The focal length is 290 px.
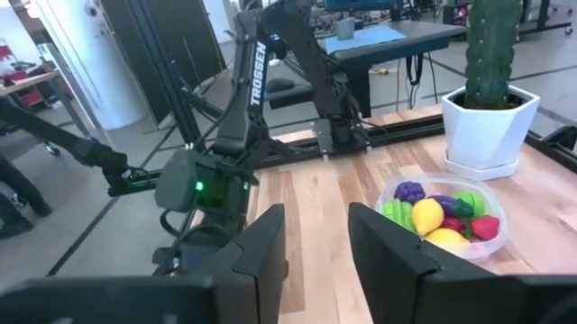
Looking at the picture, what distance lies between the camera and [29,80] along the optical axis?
296.9 centimetres

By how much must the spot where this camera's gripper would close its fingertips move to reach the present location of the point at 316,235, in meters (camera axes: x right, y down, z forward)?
(0.037, 0.108, 0.400)

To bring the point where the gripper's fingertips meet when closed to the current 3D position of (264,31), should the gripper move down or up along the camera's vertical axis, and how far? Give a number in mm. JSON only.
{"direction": "up", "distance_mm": 210}

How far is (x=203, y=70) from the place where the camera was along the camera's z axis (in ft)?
16.07

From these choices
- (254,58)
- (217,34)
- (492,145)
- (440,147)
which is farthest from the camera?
(217,34)

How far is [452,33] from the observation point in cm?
100.0

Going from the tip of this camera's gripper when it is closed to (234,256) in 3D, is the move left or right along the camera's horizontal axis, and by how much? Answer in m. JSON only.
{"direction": "left", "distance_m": 0.023}

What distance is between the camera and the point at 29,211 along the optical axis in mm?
2605

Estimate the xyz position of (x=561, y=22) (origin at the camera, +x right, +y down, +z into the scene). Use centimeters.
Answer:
(357.8, -185.2, 382.0)

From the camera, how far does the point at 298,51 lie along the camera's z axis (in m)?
0.54

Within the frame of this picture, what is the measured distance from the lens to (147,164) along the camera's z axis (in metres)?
2.96

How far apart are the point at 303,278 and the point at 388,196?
0.20m

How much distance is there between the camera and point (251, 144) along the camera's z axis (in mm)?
412

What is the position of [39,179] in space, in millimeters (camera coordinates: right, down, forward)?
(-2829, 185, 3257)

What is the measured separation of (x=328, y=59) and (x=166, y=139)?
320.3 centimetres

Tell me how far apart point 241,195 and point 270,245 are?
0.34 meters

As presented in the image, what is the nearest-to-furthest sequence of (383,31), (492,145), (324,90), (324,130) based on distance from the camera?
1. (492,145)
2. (324,90)
3. (324,130)
4. (383,31)

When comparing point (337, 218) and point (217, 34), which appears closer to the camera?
point (337, 218)

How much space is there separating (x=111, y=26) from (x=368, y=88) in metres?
3.49

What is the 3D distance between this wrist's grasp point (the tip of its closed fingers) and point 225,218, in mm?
300

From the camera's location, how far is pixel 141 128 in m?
3.94

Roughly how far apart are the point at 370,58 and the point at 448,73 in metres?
2.75

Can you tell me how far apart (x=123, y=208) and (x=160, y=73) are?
2.15 meters

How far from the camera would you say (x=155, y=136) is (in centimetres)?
356.9

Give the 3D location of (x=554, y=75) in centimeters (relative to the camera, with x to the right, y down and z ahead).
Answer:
(258.2, -85.8, 281.3)

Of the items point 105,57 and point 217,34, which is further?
point 217,34
